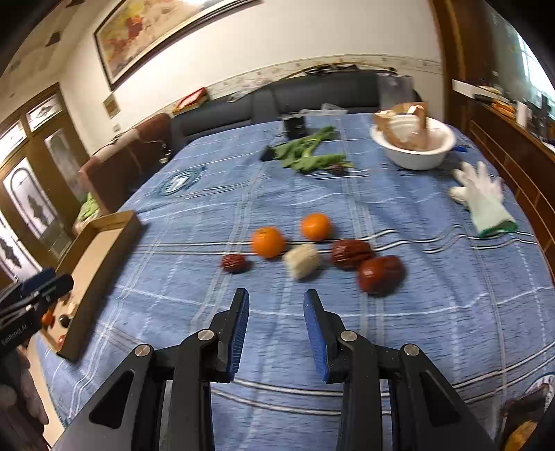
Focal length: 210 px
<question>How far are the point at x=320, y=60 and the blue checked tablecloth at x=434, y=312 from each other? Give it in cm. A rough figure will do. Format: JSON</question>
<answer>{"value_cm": 155}</answer>
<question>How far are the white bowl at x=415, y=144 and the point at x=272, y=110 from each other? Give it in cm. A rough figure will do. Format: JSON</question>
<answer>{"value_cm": 114}</answer>
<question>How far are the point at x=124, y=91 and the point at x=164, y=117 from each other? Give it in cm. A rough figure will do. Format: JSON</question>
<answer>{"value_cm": 79}</answer>
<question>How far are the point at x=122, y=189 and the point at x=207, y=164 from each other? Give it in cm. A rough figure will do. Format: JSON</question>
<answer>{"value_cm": 133}</answer>
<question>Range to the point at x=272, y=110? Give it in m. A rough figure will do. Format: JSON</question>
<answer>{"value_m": 1.16}</answer>
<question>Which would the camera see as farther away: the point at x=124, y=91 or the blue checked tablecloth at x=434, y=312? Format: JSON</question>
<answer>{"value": "point at x=124, y=91"}</answer>
